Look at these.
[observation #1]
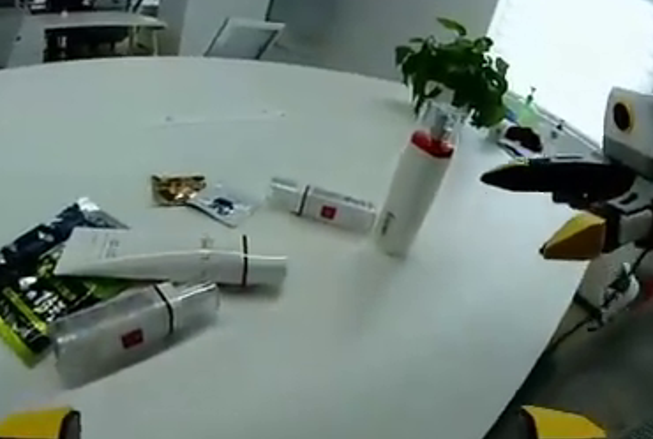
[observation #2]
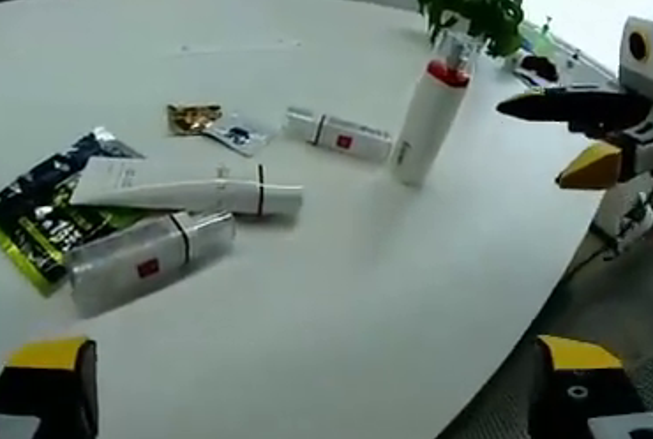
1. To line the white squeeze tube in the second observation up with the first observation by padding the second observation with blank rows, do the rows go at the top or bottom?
top
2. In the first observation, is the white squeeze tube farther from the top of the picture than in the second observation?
yes
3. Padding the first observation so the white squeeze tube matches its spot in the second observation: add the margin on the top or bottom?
bottom
